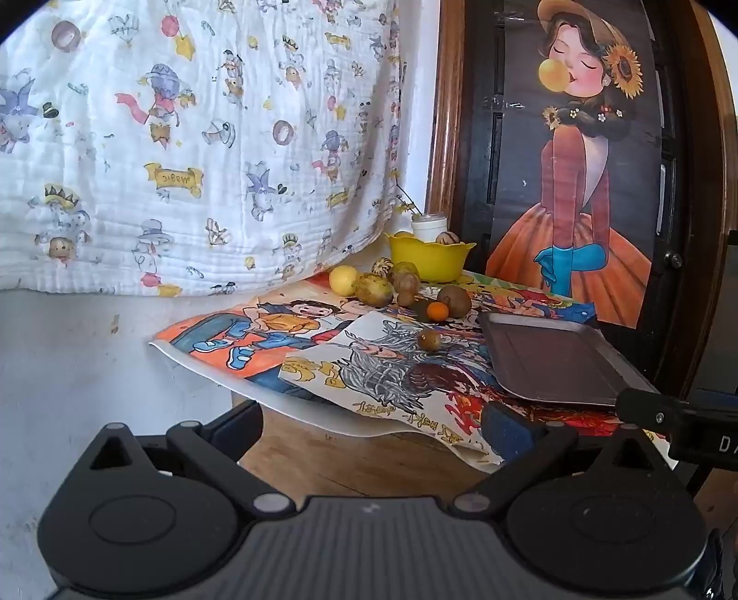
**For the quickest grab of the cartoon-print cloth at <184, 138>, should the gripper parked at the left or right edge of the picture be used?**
left

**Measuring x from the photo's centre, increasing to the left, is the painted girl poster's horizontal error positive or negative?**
negative

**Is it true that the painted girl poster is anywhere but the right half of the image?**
no

